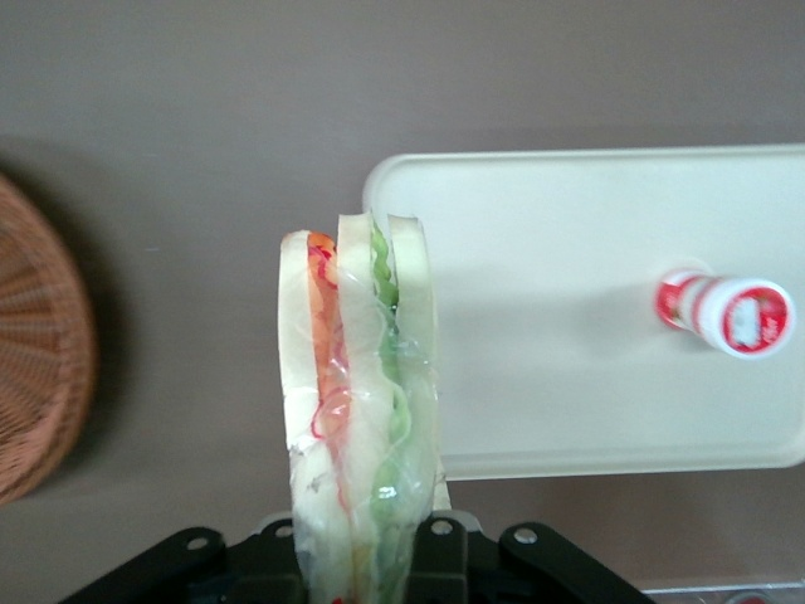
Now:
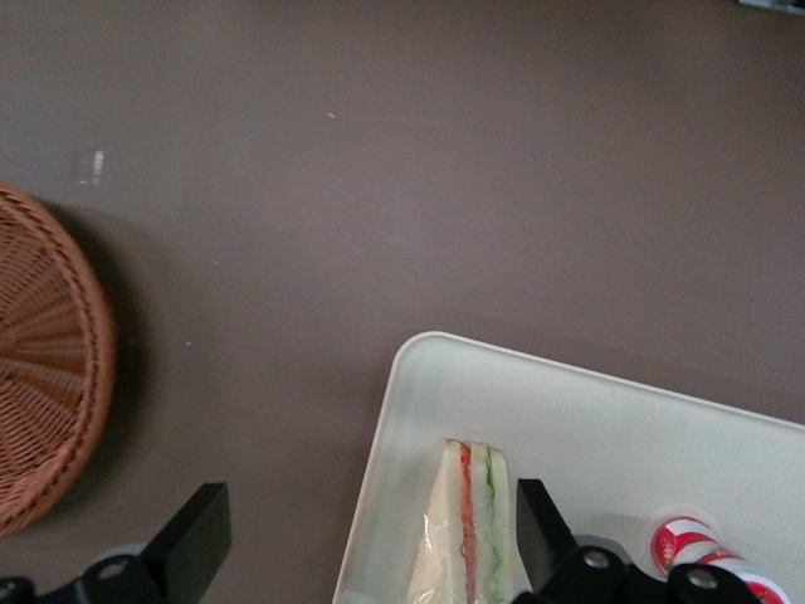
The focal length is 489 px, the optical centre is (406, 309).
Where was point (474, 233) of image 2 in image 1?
[409, 44]
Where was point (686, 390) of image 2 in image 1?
[655, 147]
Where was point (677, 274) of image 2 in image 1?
[622, 29]
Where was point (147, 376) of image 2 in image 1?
[121, 296]
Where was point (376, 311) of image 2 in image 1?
[333, 156]
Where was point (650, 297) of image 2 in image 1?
[601, 61]
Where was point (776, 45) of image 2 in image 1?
out of view
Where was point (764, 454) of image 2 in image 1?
[738, 186]
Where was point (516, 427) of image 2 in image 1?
[503, 231]
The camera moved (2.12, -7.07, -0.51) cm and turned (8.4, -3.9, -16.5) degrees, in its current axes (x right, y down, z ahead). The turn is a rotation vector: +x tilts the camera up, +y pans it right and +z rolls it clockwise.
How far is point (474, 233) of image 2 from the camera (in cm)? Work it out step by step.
Same point in image 1: (409, 44)
Lens distortion: small
With the camera's turn undone = (409, 44) rotated by (-8.4, 3.9, 16.5) degrees = (502, 143)
Shift in y = 143 - 233 = -90 px
Pixels from centre = 143 - 309 = -166 px
Depth = (focal length · move down - pixels from centre · move ahead) / shift = (489 · (-7.07) - (-166) · (-0.51)) / (-90) = (-3457.23 - 84.66) / (-90) = -3541.89 / (-90) = 39.4 cm
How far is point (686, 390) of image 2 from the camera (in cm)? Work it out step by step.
Same point in image 1: (655, 147)
Lens distortion: small
With the camera's turn undone = (655, 147) rotated by (-8.4, 3.9, 16.5) degrees = (717, 300)
Shift in y = 300 - 390 = -90 px
Pixels from centre = 300 - 309 = -9 px
Depth = (focal length · move down - pixels from centre · move ahead) / shift = (489 · (-7.07) - (-9) · (-0.51)) / (-90) = (-3457.23 - 4.59) / (-90) = -3461.82 / (-90) = 38.5 cm
